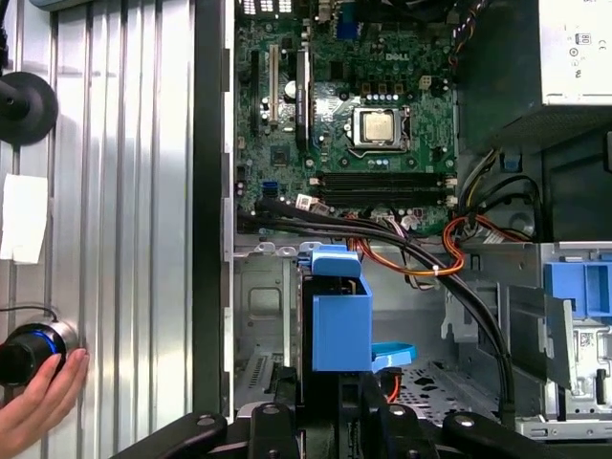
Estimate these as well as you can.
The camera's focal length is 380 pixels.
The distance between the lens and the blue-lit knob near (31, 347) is 381 mm.
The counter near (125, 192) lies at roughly 427 mm from the camera.
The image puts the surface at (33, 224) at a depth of 419 mm.
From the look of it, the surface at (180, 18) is 439 mm from the camera.
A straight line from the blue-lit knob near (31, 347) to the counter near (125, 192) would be 185 mm long.
